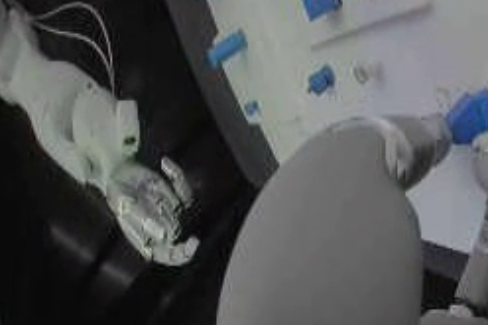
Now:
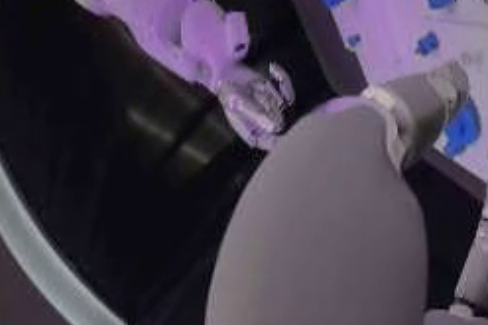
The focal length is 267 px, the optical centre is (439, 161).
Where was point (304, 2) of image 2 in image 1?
[207, 84]
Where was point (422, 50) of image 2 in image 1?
[315, 88]
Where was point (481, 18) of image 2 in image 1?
[372, 16]
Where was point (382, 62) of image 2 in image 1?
[284, 124]
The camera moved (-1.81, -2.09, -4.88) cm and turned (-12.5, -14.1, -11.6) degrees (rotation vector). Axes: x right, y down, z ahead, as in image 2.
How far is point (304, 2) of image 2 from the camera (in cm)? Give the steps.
Same point in image 1: (207, 84)
Lens distortion: too large to triangulate
Depth ~ 51.5 cm
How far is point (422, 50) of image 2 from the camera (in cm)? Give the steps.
Same point in image 1: (315, 88)
Lens distortion: too large to triangulate
Depth ~ 24.2 cm
